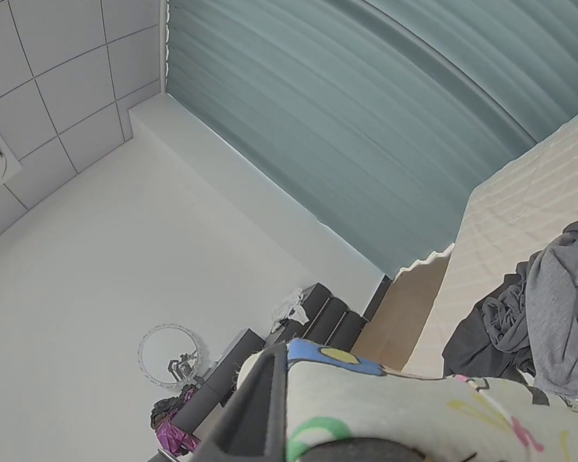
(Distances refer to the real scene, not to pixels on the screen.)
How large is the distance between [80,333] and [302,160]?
2.278m

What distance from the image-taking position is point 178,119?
2505mm

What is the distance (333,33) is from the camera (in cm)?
128.8

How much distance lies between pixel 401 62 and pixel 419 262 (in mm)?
1507

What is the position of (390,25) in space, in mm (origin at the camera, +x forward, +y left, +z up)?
(1101, -498, 972)

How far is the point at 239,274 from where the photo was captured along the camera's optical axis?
2.473 m

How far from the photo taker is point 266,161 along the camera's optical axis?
7.923ft

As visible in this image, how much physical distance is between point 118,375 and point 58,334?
607mm

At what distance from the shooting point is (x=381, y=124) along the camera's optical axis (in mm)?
1529

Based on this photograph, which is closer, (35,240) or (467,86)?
(467,86)

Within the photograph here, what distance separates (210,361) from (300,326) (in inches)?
31.10

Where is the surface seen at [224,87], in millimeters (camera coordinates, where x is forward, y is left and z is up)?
(2067, 526, 1155)

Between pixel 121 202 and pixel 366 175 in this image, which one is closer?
pixel 366 175

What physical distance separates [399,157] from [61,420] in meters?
3.138

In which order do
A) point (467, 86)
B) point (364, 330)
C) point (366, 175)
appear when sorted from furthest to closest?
1. point (364, 330)
2. point (366, 175)
3. point (467, 86)

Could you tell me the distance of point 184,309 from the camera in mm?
2236

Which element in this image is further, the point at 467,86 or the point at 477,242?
the point at 467,86

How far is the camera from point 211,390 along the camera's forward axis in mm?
1762

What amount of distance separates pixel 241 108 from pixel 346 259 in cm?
155.6

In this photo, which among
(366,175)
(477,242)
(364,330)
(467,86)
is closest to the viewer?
(477,242)

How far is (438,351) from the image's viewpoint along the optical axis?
74.3 centimetres

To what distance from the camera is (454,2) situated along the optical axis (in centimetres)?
86.7

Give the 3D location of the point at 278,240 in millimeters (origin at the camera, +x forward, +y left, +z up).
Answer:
(2347, 85, -78)
